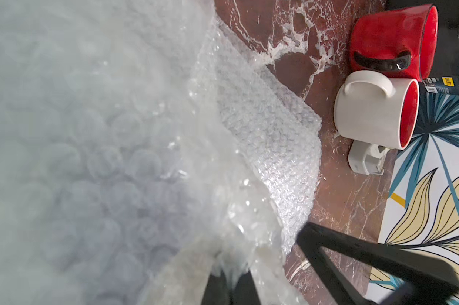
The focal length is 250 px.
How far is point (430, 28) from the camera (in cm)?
32.3
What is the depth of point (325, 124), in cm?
34.0
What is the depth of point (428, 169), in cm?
61.7
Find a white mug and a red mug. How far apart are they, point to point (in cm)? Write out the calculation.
White mug: at (376, 100), depth ≈ 30.3 cm
Red mug: at (394, 37), depth ≈ 30.3 cm
Gap in the image plane ≈ 7.5 cm
Depth gap = 30.3 − 30.3 = 0.0 cm
Straight-line distance = √(gap in the image plane² + depth gap²) = √(7.5² + 0.0²) = 7.5 cm
